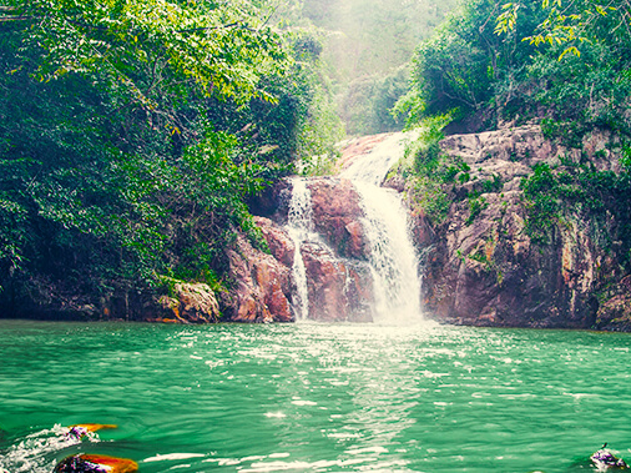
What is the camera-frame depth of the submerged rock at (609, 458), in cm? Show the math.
Opposite edges: (603, 444), (627, 468)
Real size parallel to the image plane ~ 24.5 cm
Size in pixels = sqrt((627 - 603)**2 + (468 - 444)**2) = 34 px
Focal length ~ 540 px
Depth = focal length * real size / size in pixels = 540 * 24.5 / 34 = 389.1 cm
